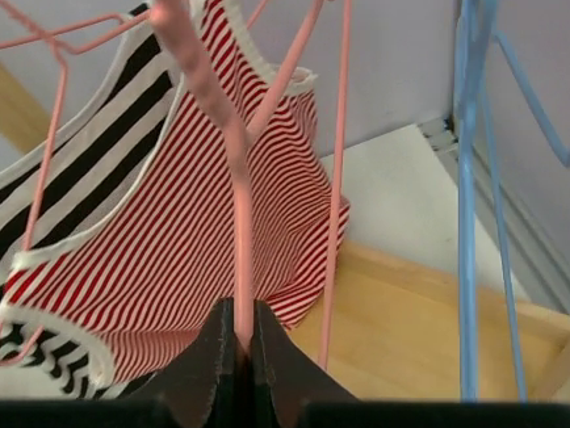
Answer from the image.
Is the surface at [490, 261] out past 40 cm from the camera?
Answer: Yes.
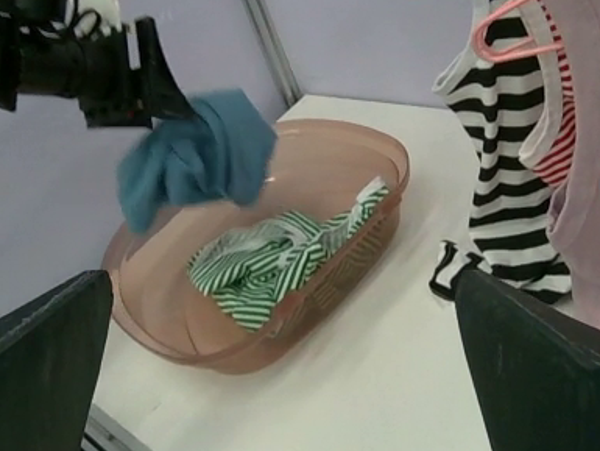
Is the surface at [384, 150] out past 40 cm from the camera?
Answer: Yes.
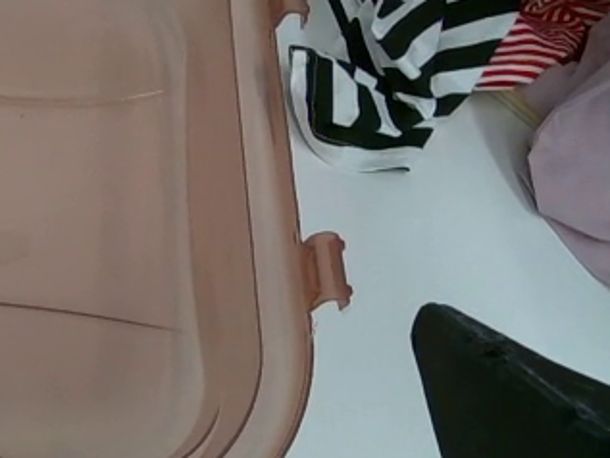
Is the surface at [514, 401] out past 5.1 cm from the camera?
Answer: Yes.
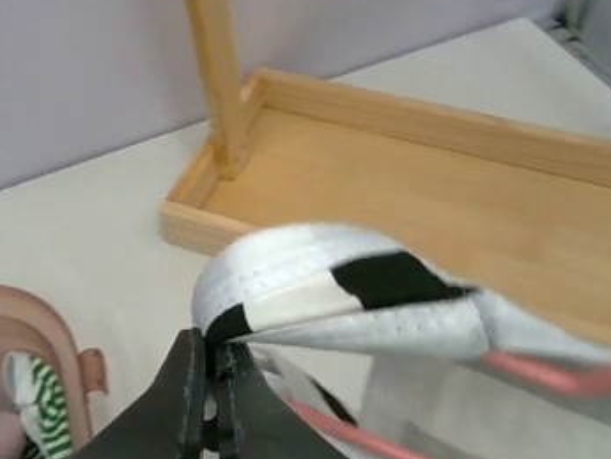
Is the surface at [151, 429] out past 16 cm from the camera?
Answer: No.
